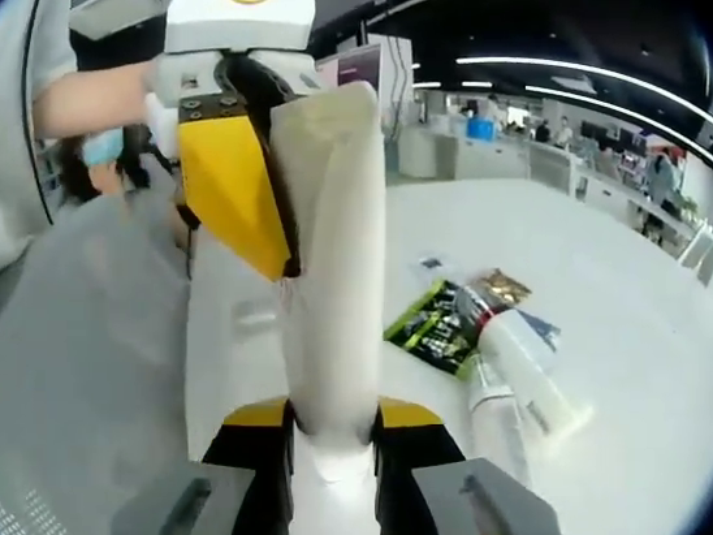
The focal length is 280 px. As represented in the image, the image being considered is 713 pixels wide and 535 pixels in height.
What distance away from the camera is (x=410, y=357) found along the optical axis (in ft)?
0.751

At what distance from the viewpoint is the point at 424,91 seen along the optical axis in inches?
171.03

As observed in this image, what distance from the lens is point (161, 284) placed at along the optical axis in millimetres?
285

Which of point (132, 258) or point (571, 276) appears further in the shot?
point (571, 276)

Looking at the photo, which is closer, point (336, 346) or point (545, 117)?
point (336, 346)

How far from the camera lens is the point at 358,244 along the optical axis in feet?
0.230

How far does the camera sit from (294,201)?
77mm

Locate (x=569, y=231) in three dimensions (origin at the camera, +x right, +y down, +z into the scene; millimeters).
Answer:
(494, -89, 494)

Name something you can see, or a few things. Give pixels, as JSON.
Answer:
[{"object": "table", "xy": [651, 396]}]

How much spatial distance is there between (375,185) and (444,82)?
5663 millimetres

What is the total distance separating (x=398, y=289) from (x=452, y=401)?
153 millimetres

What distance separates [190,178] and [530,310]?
337mm

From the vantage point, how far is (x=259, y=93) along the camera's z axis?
10.4cm

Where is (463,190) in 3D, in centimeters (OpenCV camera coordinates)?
(29.8, -21.3, 70.3)

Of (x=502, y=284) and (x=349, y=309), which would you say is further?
(x=502, y=284)

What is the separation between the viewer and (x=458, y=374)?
208mm

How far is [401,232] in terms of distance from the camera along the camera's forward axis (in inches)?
17.94
